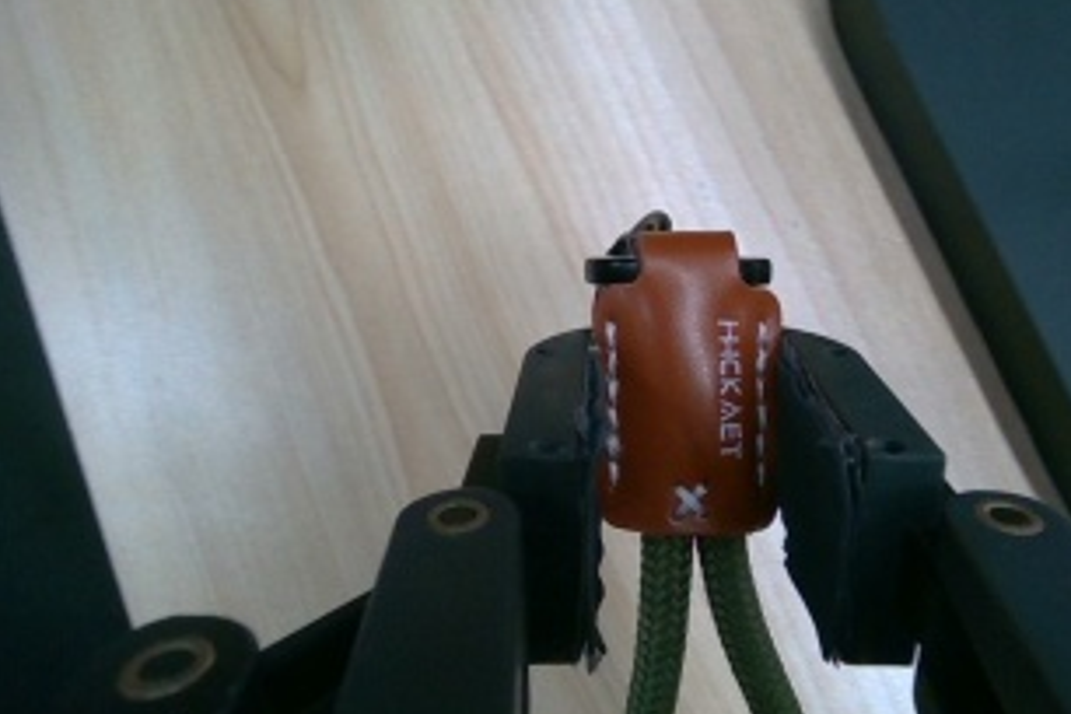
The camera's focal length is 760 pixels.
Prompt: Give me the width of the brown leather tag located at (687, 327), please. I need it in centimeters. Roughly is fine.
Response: approx. 2 cm

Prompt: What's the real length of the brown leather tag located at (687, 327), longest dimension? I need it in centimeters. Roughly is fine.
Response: approx. 3 cm

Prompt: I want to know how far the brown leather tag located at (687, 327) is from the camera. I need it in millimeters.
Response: approx. 85 mm

